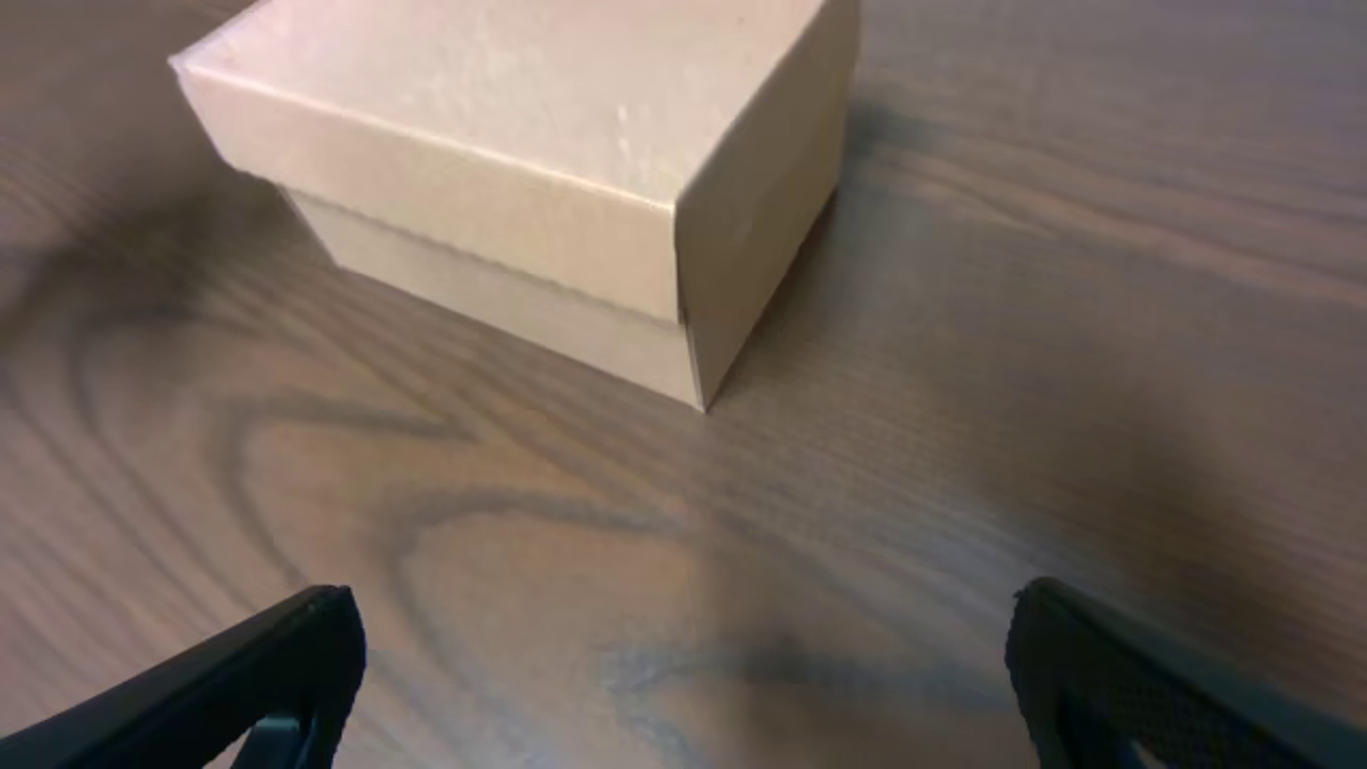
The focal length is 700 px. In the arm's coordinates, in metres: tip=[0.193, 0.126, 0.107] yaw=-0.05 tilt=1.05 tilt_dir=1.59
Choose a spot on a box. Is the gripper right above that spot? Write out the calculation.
Box: at (552, 159)
Where the gripper would land: (732, 754)
Error right in the image ≈ -0.035 m
Error up in the image ≈ 0.124 m
Image right, in the arm's axes = (cos(yaw), sin(yaw)) = (cos(-0.05), sin(-0.05)) = (0.999, -0.050)
Image up, in the arm's axes = (-sin(yaw), cos(yaw)) = (0.050, 0.999)
Move = error right × image right + error up × image up = -0.035 × (0.999, -0.050) + 0.124 × (0.050, 0.999) = (-0.029, 0.126) m
Target = tip + move = (0.193, 0.126) + (-0.029, 0.126) = (0.164, 0.252) m
Distance to move = √((-0.029)² + 0.126²) = 0.129 m
Lined up (within 0.02 m)? 0.129 ≥ 0.02, so no
